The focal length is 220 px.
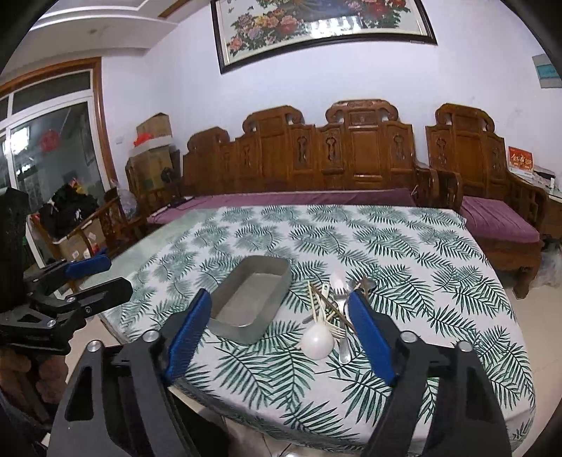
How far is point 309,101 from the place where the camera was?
1.38m

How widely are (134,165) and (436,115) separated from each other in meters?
2.68

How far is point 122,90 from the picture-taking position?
1570 millimetres

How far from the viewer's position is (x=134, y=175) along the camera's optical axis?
5.850 ft

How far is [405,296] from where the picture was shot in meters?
0.38

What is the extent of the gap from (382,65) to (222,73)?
1355 mm

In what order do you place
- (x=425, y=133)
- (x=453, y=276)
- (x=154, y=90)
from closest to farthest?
(x=453, y=276), (x=425, y=133), (x=154, y=90)

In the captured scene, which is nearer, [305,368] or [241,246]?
[305,368]

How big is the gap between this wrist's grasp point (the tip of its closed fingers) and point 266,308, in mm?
261

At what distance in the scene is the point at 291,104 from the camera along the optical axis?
1.45 metres

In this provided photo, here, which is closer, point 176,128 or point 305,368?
point 305,368

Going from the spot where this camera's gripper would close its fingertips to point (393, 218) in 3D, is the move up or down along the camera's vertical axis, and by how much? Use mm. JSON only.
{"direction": "up", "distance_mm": 105}

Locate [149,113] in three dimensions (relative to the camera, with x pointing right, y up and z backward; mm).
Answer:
(-1609, 1527, -1990)

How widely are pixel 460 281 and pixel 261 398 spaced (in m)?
0.48

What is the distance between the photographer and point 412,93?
3.415 feet

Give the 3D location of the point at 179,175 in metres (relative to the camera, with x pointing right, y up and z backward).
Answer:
(-1.092, 0.675, -2.117)

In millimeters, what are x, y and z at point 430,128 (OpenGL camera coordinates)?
(1034, 743, -1075)

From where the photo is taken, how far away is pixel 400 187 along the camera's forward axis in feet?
4.19

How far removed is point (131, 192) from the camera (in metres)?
1.88

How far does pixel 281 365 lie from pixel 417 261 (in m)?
0.41

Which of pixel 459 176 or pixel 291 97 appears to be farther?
pixel 291 97

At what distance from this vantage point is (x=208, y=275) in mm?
571

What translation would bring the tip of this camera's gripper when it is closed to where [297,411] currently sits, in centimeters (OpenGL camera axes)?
(2.4, -20.3, -9.8)

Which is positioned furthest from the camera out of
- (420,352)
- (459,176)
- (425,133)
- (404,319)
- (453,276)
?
(425,133)

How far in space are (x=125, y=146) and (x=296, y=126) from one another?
1.92m

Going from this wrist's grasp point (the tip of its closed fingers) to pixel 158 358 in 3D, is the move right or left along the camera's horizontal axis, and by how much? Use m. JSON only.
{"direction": "left", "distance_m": 0.051}

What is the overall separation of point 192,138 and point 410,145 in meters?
1.96
